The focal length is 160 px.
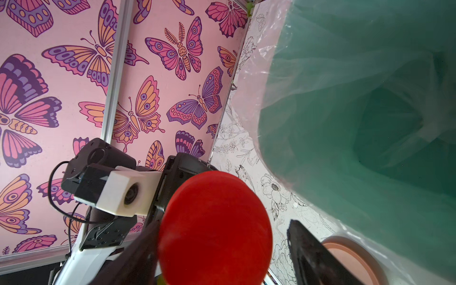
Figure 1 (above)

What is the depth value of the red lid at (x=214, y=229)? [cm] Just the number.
8.5
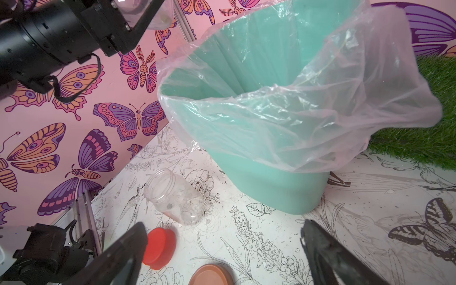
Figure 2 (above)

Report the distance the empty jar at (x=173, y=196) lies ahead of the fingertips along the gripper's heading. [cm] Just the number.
15.8
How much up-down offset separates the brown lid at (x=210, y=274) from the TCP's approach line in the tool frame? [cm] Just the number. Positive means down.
22.5
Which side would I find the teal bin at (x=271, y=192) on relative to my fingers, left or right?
right
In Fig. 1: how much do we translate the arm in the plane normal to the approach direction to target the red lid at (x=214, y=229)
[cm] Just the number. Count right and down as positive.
-0.5, -1.0
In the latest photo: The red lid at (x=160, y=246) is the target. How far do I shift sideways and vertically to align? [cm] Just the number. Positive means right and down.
-13.1, 24.2
